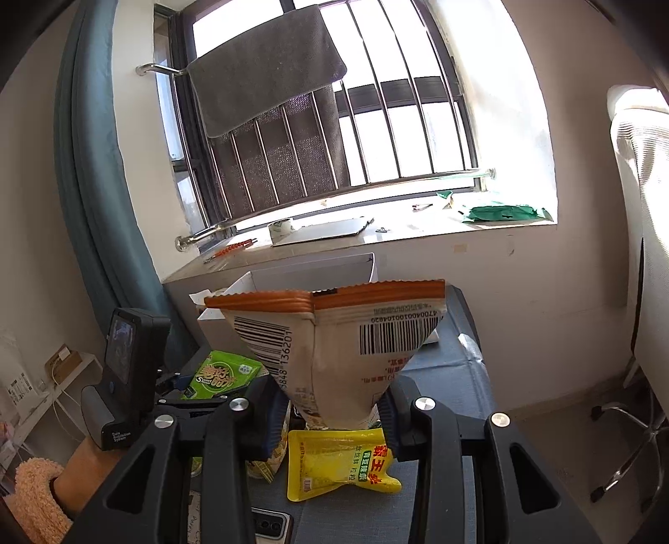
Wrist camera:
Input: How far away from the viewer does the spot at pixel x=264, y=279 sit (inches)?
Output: 22.6
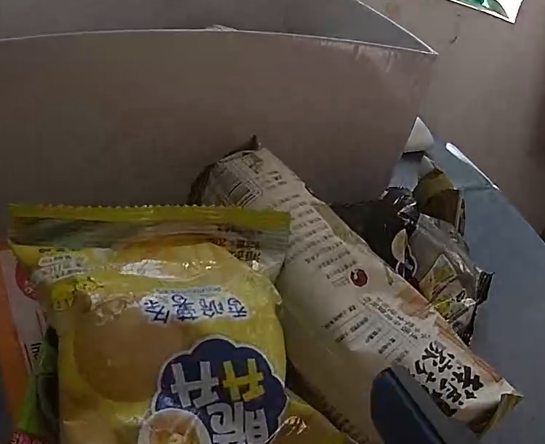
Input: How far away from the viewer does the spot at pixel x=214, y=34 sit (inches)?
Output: 7.6
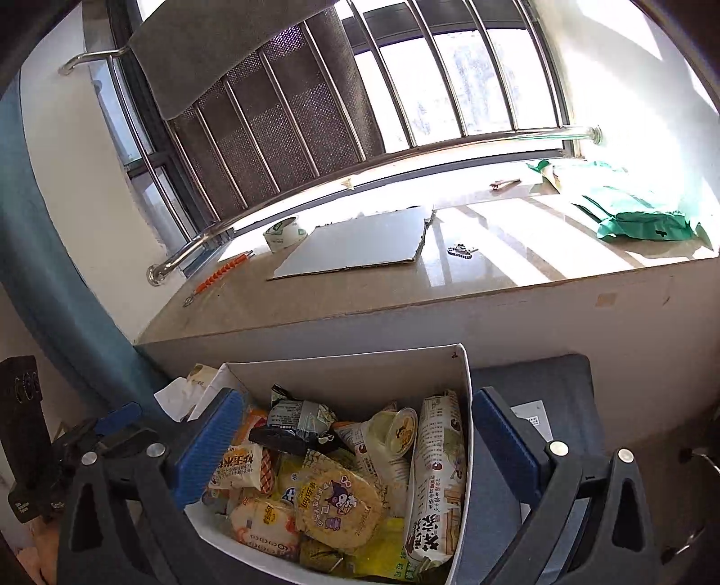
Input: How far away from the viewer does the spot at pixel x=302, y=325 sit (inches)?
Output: 13.7
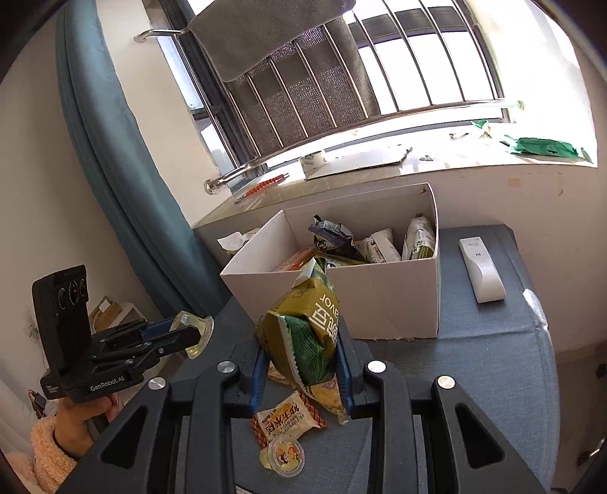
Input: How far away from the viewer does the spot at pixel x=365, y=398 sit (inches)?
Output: 2.6
